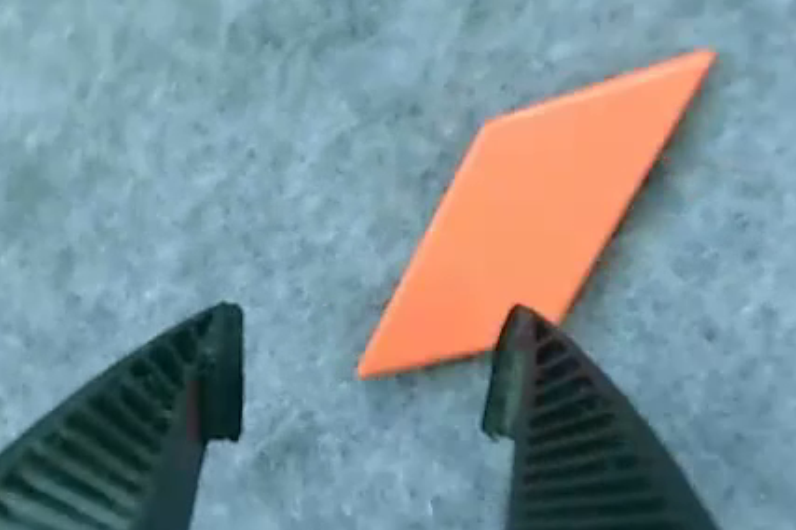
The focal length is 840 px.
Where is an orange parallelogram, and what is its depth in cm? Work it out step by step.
Pixel: (550, 172)
Edge pixels: (459, 169), (599, 251)
Size in pixels = sqrt((599 - 459)^2 + (251 - 169)^2) = 162 px
Real size ≈ 2.5 cm
Depth = focal length * real size / size in pixels = 840 * 2.5 / 162 = 13.0 cm
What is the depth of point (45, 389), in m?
0.173
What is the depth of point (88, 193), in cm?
16.1
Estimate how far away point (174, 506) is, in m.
0.097
